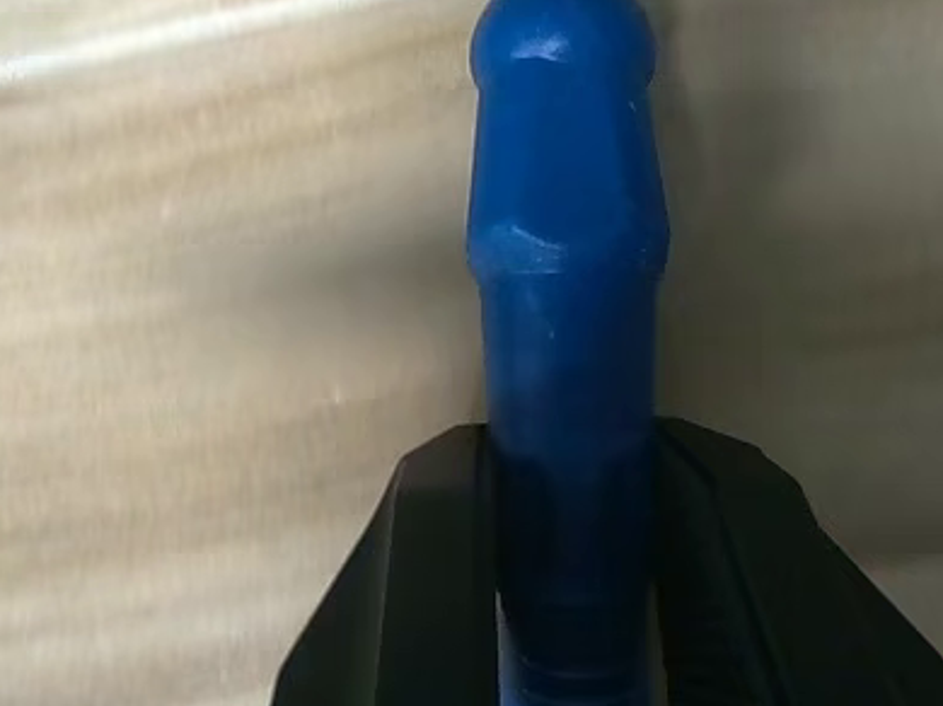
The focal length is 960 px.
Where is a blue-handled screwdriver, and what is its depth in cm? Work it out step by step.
Location: (564, 412)
Opposite edges: (487, 412), (651, 412)
Apparent size = 651 - 487 = 164 px
Real size ~ 1.5 cm
Depth = focal length * real size / apparent size = 960 * 1.5 / 164 = 8.8 cm
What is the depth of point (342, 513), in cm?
10.9
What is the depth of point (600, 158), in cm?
8.4
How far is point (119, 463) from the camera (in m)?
0.111
